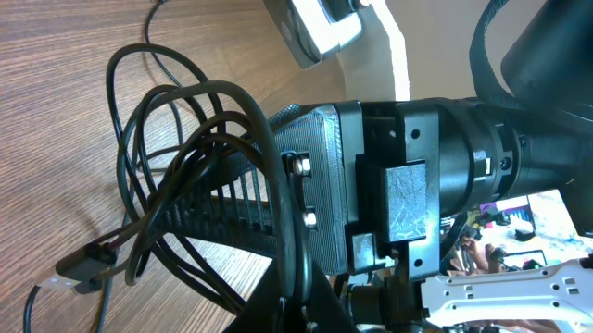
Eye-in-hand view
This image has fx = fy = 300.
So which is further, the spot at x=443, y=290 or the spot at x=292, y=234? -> the spot at x=443, y=290
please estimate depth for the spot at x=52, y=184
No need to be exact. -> 23 centimetres
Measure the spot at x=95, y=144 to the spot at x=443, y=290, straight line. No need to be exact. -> 46 centimetres
